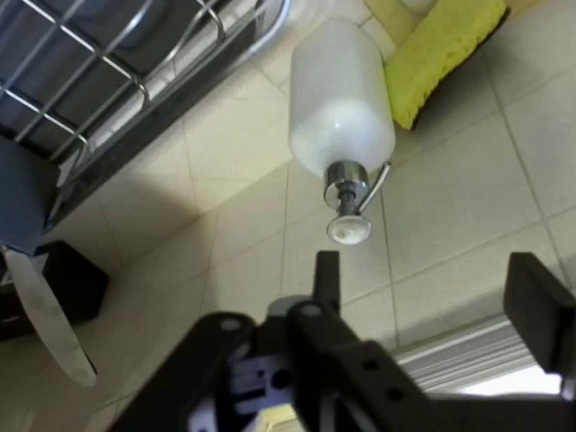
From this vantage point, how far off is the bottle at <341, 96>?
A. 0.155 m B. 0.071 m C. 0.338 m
C.
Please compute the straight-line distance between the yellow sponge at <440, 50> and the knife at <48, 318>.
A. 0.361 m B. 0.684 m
A.
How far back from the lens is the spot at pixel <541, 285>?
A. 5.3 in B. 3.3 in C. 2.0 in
A.
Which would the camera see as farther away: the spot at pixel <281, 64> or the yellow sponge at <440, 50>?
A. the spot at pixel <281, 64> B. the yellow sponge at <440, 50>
A.
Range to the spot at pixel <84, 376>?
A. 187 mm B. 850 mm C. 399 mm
C.
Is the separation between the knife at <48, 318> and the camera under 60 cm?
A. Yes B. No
A.
